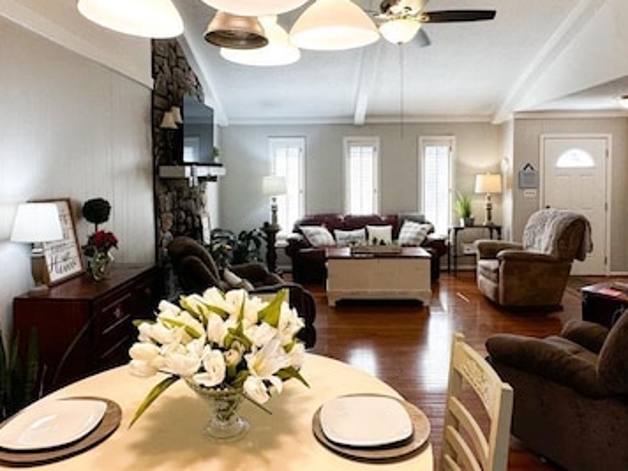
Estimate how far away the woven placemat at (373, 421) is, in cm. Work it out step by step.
Edge pixels: (310, 427), (431, 427)
Real size ≈ 29.6 cm
Size in pixels = 431 - 310 = 121 px
Focal length ≈ 490 px
Distance from the camera = focal length × real size / size in pixels = 490 × 29.6 / 121 = 119.9 cm
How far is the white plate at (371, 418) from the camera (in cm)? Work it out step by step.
Edge pixels: (318, 421), (413, 422)
Real size ≈ 25.4 cm
Size in pixels = √((413 - 318)² + (422 - 421)²) = 95 px
Distance from the camera = focal length × real size / size in pixels = 490 × 25.4 / 95 = 131.0 cm
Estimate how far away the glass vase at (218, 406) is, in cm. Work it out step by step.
Edge pixels: (186, 382), (247, 431)
Real size ≈ 20.3 cm
Size in pixels = √((247 - 186)² + (431 - 382)²) = 78 px
Distance from the camera = focal length × real size / size in pixels = 490 × 20.3 / 78 = 127.5 cm
